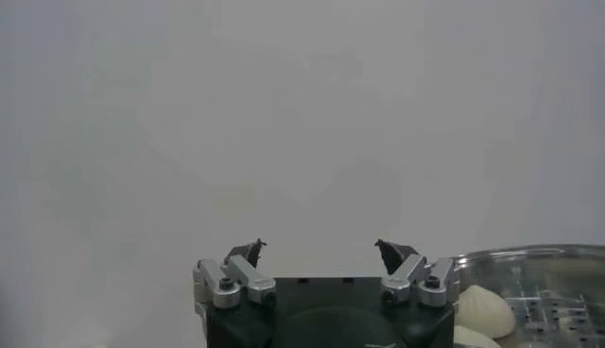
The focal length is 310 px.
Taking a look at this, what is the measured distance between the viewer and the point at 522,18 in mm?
477

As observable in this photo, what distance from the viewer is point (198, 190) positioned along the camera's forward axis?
49.4 cm

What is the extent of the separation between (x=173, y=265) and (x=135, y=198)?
12.5 centimetres

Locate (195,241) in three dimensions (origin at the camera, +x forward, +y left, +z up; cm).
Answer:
(50.8, 17.8, -10.8)

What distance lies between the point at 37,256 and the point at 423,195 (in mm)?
640

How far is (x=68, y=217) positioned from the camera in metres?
0.49

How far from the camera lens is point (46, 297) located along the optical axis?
51.2cm

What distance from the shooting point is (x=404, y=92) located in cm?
48.7

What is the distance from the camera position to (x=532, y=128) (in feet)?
1.66

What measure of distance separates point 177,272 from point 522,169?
0.60 metres

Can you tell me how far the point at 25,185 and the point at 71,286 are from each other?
0.579 feet

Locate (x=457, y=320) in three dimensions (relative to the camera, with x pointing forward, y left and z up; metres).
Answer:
(0.402, -0.199, -0.188)

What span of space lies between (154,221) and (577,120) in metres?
0.71

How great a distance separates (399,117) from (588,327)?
0.36 meters

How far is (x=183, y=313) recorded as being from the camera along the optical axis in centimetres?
52.9

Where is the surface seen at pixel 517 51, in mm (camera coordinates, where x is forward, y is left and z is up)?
(485, -336, 195)

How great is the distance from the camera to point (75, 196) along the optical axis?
487mm

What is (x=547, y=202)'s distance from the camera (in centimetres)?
52.7
